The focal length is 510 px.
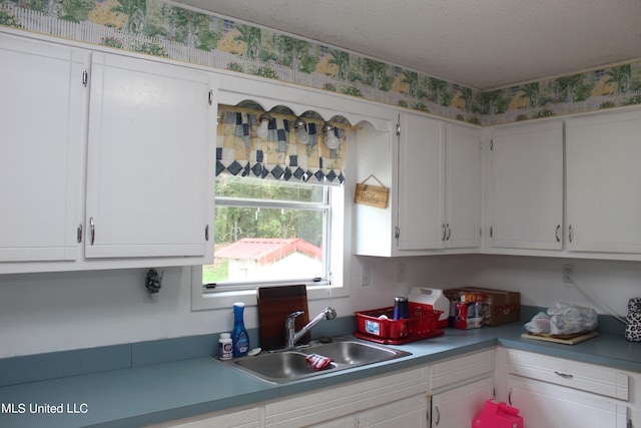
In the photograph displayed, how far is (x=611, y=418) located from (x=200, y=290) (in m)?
2.12

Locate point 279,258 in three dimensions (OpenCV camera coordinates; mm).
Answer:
(-227, 247, 2844)

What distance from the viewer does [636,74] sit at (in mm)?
2920

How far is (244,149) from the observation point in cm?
259

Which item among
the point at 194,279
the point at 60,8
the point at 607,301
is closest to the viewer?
the point at 60,8

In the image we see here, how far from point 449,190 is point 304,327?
4.19ft

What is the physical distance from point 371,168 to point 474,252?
96 centimetres

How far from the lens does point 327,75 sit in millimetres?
2717

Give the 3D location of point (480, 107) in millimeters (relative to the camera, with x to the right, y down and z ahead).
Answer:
(1133, -753, 3605)

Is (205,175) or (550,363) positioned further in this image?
(550,363)

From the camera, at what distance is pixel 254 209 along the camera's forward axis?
2746mm

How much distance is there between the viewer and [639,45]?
2.70 meters

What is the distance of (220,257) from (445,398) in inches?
54.3

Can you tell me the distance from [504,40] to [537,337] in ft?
5.40

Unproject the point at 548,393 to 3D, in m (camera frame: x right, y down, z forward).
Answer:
(1.23, 0.97, 2.75)

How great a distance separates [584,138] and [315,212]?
1.64 m

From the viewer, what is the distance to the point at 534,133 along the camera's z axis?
321 centimetres

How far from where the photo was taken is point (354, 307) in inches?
119

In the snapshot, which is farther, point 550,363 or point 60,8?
point 550,363

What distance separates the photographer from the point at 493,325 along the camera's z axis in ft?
10.8

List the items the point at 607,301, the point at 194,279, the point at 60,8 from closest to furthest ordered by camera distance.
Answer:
the point at 60,8 < the point at 194,279 < the point at 607,301

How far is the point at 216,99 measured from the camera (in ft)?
7.13

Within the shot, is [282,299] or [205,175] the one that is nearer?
[205,175]
